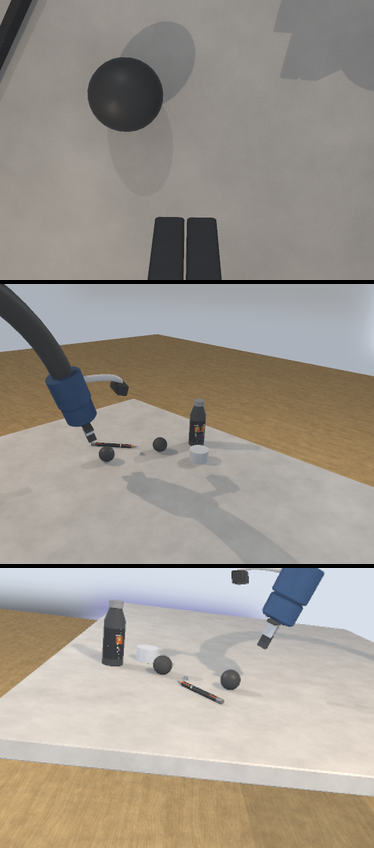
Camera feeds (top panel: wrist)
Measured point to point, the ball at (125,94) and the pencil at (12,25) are 8 centimeters apart.
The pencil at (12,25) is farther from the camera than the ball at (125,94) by 3 centimeters.
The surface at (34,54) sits 20 centimeters from the camera.
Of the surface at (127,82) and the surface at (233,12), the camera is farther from the surface at (233,12).
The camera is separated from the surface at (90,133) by 21 centimeters.
